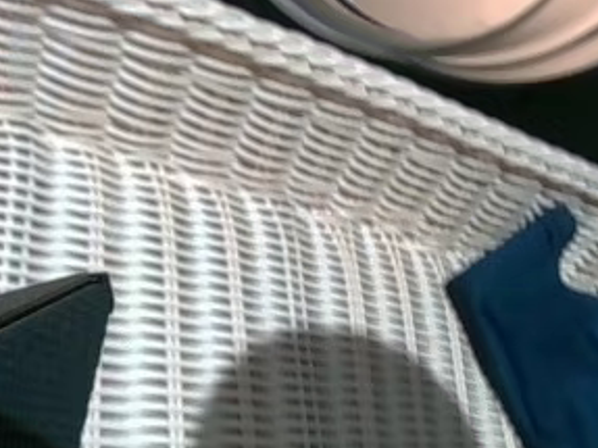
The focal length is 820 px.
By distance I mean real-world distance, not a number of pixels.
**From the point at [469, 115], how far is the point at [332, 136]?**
6.2 centimetres

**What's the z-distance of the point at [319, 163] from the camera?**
33.2 centimetres

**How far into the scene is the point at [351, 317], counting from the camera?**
32.6 centimetres

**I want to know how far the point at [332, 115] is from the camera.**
31.7 centimetres

